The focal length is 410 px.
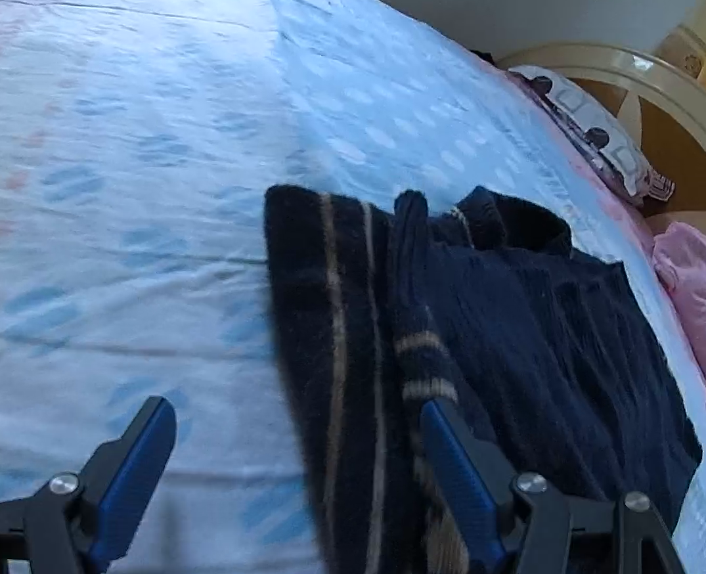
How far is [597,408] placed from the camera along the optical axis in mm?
227

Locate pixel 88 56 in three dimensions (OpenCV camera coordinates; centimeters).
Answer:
(-17.7, -16.6, 20.1)

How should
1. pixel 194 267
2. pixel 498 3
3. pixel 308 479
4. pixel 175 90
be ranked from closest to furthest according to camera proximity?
pixel 308 479 < pixel 194 267 < pixel 175 90 < pixel 498 3

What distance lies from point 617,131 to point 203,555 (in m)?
1.303

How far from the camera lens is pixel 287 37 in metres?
0.370

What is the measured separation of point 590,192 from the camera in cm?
71.1

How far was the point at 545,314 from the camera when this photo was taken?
0.768ft

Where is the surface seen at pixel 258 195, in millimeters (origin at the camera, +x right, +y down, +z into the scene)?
(-50, -49, 206)

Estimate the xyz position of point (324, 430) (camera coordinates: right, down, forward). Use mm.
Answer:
(-9, 49, 131)

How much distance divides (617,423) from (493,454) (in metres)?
0.215

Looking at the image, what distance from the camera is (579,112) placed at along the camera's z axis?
1.004 meters

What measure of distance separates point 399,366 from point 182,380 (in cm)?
7.9

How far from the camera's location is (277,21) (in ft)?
1.275

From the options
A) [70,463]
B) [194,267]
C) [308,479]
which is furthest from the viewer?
[194,267]

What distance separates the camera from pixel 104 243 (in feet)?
0.468

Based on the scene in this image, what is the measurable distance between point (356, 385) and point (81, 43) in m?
0.301

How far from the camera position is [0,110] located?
140 millimetres

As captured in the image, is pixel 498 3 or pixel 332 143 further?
pixel 498 3

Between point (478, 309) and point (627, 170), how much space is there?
1036 millimetres

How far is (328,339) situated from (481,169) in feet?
1.072

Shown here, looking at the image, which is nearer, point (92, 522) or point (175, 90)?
point (92, 522)

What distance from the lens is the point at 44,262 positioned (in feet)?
0.403

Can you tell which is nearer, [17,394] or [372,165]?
[17,394]
